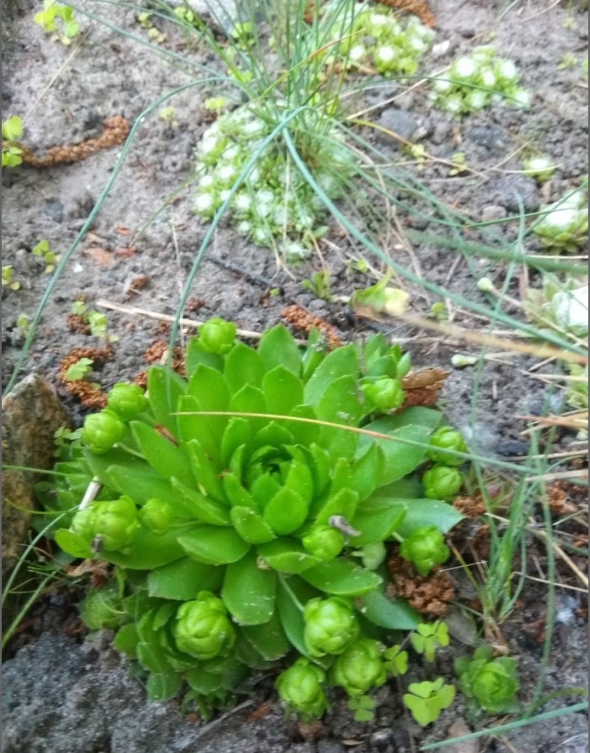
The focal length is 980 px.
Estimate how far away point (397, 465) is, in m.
0.326
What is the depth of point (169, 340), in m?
0.370
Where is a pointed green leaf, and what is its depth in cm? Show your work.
Position in the image: (341, 578)
Opposite edges: (301, 574), (379, 583)
Span in pixels = √((379 − 301)² + (583 − 574)²) = 79 px
Real span ≈ 2.5 cm
Distance = focal length × real span / span in pixels = 980 × 2.5 / 79 = 31.0 cm
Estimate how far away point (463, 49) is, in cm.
43.2
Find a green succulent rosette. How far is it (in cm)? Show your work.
Position in the image: (250, 506)
Opposite edges: (114, 641), (407, 365)
Span in pixels = √((407 − 114)² + (641 − 365)²) = 403 px
Real span ≈ 13.0 cm
Distance = focal length × real span / span in pixels = 980 × 13.0 / 403 = 31.6 cm
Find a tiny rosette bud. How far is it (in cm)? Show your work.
Position in the image: (204, 627)
Opposite edges: (198, 594), (210, 658)
Span in pixels = √((210 − 198)² + (658 − 594)²) = 65 px
Real span ≈ 2.0 cm
Distance = focal length × real span / span in pixels = 980 × 2.0 / 65 = 30.2 cm
